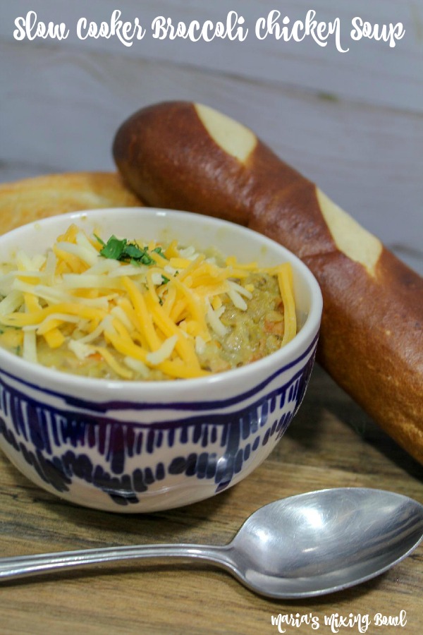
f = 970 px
Between pixel (107, 333) and the chopped green herb garnish located at (127, 251), what's the distance in cm? Answer in JSON.
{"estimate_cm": 4.6}
What is the depth value of pixel (107, 333) in cm? Answer in JSON.
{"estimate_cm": 31.4}
Tell me the depth offset from pixel (335, 520) to pixel (340, 255). Answer in cm. Answer in JSON.
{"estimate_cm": 5.5}
Pixel (95, 473) is how far from pixel (340, 255) in cm? Answer in JSON.
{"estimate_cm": 14.5}
Estimate depth: the chopped green herb garnish located at (127, 251). Answer in cm. Answer in JSON.
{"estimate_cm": 34.9}
If I'm looking through this camera, how far away is pixel (95, 473) in cm? Answer in JSON.
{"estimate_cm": 31.2}
